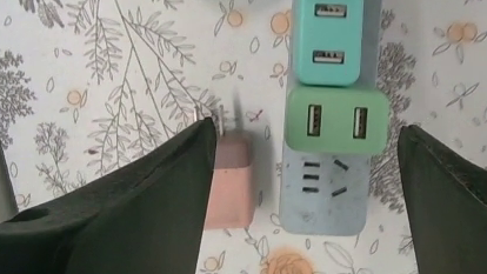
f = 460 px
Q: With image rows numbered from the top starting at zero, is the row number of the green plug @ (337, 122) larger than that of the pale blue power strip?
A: no
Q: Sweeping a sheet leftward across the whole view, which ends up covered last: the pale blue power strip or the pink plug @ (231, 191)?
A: the pink plug
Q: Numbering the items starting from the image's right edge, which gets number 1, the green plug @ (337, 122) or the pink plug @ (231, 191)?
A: the green plug
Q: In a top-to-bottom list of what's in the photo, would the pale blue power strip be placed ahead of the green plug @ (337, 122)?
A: no
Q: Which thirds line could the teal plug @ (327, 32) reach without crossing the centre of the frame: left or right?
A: right
